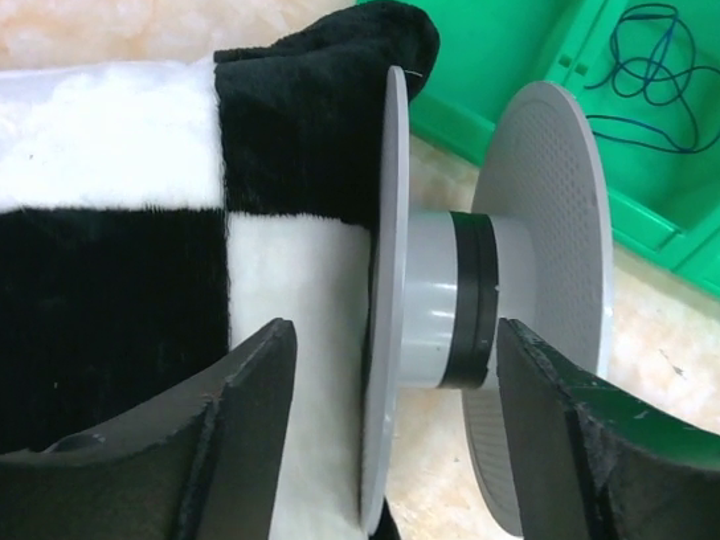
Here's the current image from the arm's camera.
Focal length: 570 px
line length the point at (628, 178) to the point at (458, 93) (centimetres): 12.9
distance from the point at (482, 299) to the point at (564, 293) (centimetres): 3.4
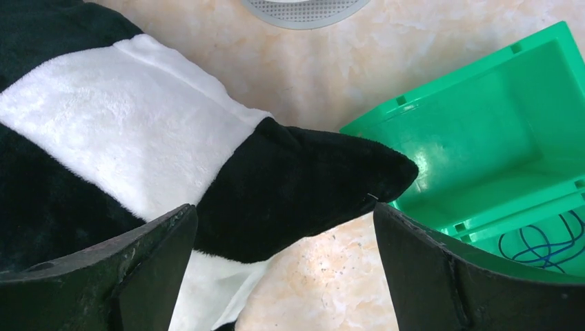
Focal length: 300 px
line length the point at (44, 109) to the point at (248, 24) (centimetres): 22.5
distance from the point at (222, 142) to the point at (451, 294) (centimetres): 15.8
